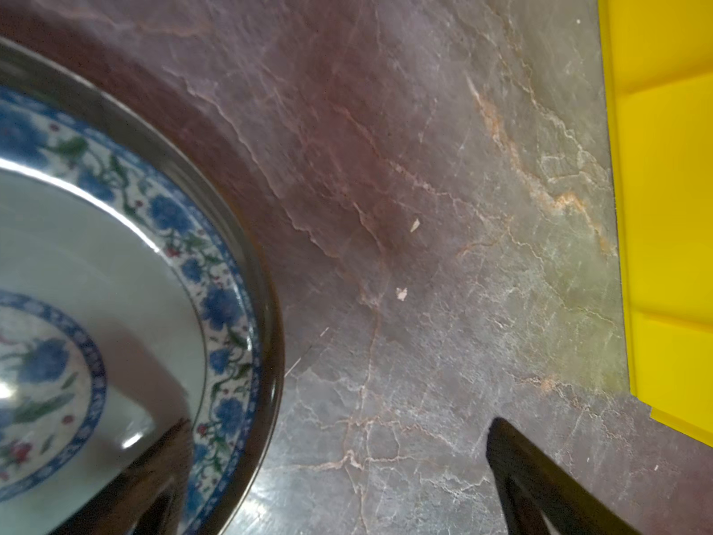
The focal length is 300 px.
pixel column 507, row 172 vs pixel column 689, row 388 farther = pixel column 689, row 388
point-to-point distance the blue-patterned plate at column 54, row 277–pixel column 306, row 124 (cm) = 8.4
depth margin pixel column 286, row 24 over the blue-patterned plate at column 54, row 277 (cm) = 2.5
pixel column 477, row 76 or pixel column 306, row 124 nearer camera = pixel column 306, row 124
depth at pixel column 466, row 323 (cm) = 16.1
estimated depth of pixel column 576, row 191 (cm) = 19.6
